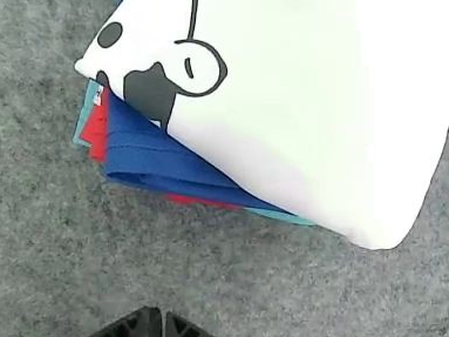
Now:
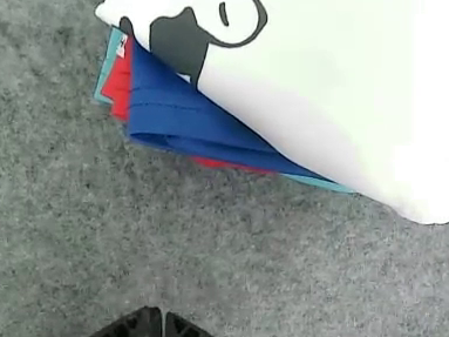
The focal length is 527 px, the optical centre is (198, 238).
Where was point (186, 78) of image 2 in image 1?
[157, 123]
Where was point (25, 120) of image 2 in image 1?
[8, 163]
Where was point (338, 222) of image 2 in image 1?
[300, 252]
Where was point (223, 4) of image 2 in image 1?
[188, 59]
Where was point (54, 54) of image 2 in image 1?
[35, 103]
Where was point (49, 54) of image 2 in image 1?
[31, 103]
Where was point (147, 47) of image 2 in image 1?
[121, 97]
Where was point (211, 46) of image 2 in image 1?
[178, 95]
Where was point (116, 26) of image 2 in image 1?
[93, 78]
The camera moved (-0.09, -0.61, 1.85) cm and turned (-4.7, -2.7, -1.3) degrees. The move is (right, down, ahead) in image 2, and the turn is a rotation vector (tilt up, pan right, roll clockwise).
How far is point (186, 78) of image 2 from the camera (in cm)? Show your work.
In image 1: (157, 123)
Lens distortion: small
Without the rotation = (157, 123) rotated by (4.7, 2.7, 1.3) degrees = (184, 76)
Parallax in x = 184 - 186 = -2 px, too small to triangulate
Depth by eye ≈ 18.3 cm
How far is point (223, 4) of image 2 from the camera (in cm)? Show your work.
In image 1: (188, 59)
Lens distortion: small
Without the rotation = (188, 59) rotated by (4.7, 2.7, 1.3) degrees = (218, 9)
Parallax in x = 218 - 223 = -5 px, too small to triangulate
Depth by eye ≈ 18.0 cm
